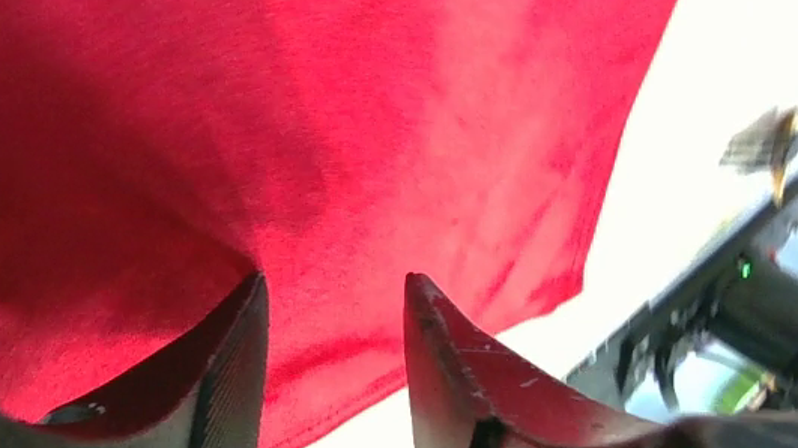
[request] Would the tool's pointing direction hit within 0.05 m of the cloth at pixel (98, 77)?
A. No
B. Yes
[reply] A
